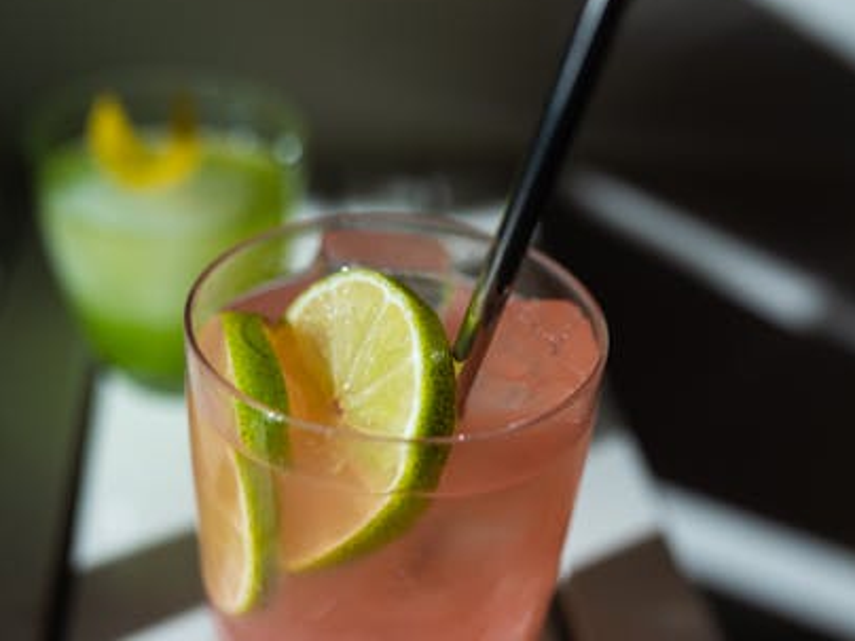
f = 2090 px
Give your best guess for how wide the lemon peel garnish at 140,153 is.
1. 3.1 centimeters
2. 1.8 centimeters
1.
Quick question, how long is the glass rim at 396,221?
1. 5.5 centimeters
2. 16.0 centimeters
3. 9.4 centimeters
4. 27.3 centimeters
3.
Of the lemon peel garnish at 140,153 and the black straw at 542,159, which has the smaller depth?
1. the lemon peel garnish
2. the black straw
2.
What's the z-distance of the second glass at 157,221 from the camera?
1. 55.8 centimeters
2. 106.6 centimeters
1.
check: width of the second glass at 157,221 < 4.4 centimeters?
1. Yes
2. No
2.
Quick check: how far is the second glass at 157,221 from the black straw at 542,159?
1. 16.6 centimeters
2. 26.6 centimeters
1.
